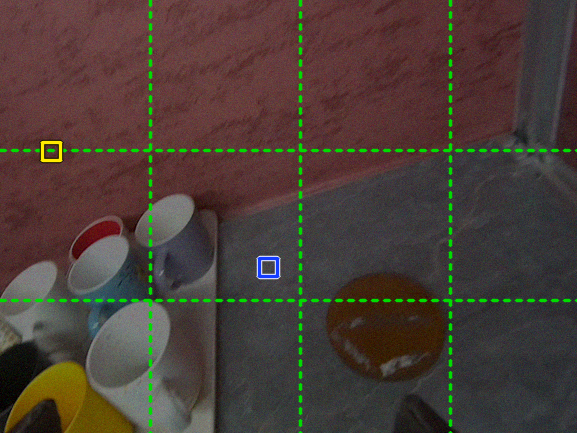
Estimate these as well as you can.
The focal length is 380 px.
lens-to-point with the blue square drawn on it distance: 0.51 m
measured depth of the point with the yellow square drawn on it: 0.50 m
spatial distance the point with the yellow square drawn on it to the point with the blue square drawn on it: 0.35 m
